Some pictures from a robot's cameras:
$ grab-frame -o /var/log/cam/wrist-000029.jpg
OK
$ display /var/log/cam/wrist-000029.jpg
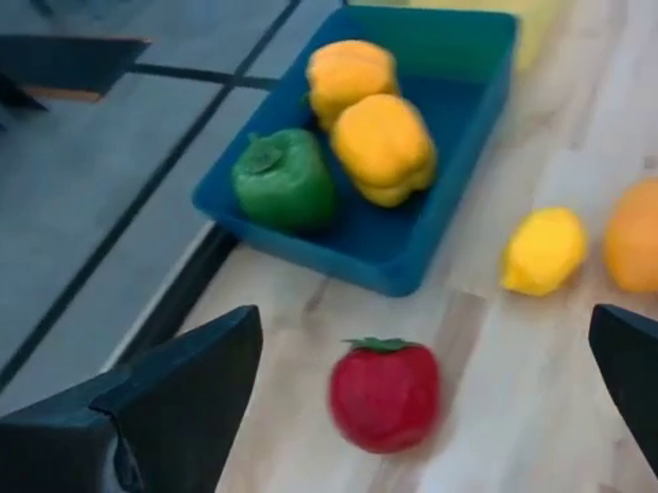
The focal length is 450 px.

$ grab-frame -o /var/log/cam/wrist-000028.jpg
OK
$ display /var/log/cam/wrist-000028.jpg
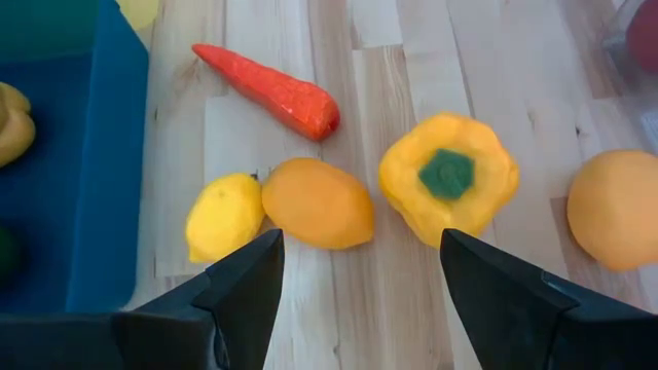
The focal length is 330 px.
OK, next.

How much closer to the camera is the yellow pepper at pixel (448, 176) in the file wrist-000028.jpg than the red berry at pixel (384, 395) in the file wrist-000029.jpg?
55 millimeters.
